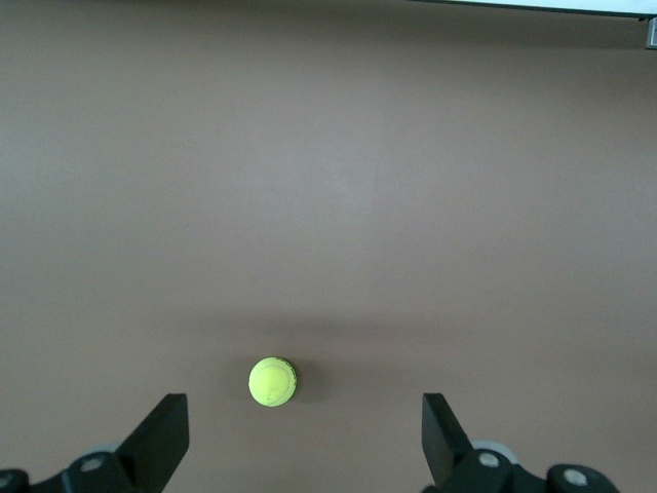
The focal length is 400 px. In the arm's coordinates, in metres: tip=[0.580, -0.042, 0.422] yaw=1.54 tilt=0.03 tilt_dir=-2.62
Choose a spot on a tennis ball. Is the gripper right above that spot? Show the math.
Tennis ball: at (274, 382)
Going straight down, the gripper lands at: (329, 274)
Error right in the image ~ -0.077 m
Error up in the image ~ -0.142 m
Image right, in the arm's axes = (cos(yaw), sin(yaw)) = (cos(1.54), sin(1.54)) = (0.031, 1.000)
Image up, in the arm's axes = (-sin(yaw), cos(yaw)) = (-1.000, 0.031)
Move = error right * image right + error up * image up = -0.077 * (0.031, 1.000) + (-0.142) * (-1.000, 0.031) = (0.140, -0.081) m
New position = tip + move = (0.580, -0.042) + (0.140, -0.081) = (0.720, -0.123) m
Length of the move = sqrt(0.140**2 + (-0.081)**2) = 0.162 m
Lined up (within 0.02 m)? 0.162 >= 0.02, so no
